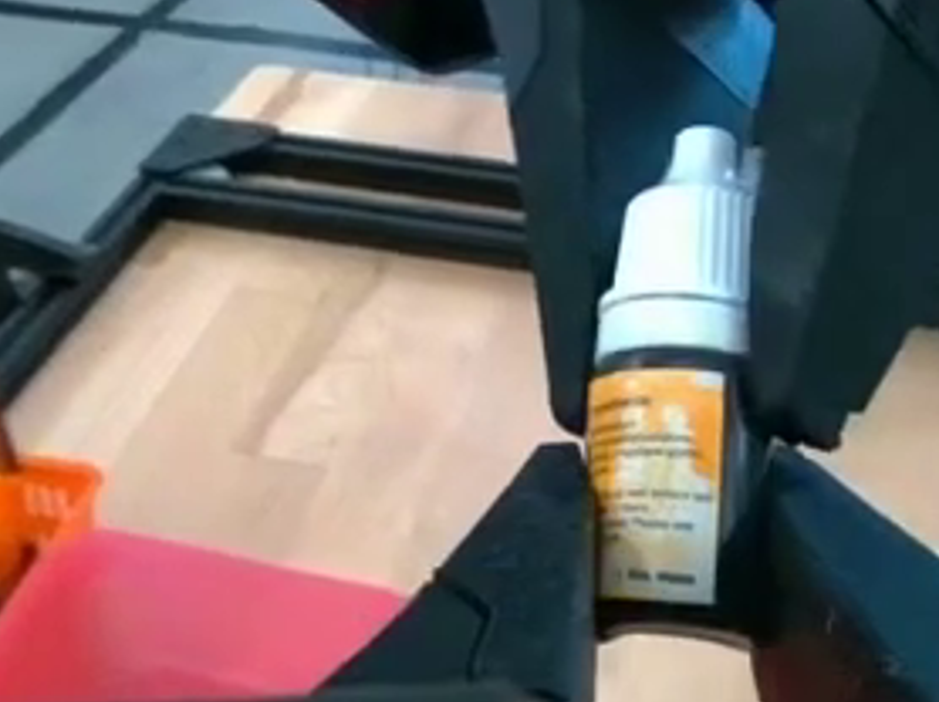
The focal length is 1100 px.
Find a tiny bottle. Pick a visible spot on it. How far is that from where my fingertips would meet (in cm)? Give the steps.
Where the fingertips would meet: at (671, 485), depth: about 11.0 cm
Tiny bottle: at (677, 450), depth: about 9.5 cm
Ahead = object depth - fingertip depth = 9.5 - 11.0 = -1.5 cm
Right of the fingertips: about -0.1 cm
Down from the fingertips: about -0.6 cm
Distance = sqrt(ahead^2 + right^2 + down^2) = sqrt((-1.5)^2 + (-0.1)^2 + (-0.6)^2) = 1.6 cm
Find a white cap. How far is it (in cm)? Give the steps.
Pixel: (677, 298)
Edge pixels: (621, 239), (746, 246)
Span in the image = sqrt((746 - 621)^2 + (246 - 239)^2) = 125 px
Physical span: about 1.2 cm
Distance from the camera = focal length * physical span / span in the image = 1100 * 1.2 / 125 = 10.6 cm
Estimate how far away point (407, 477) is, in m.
0.48
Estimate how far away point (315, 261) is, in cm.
59.3
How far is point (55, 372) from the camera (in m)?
0.52
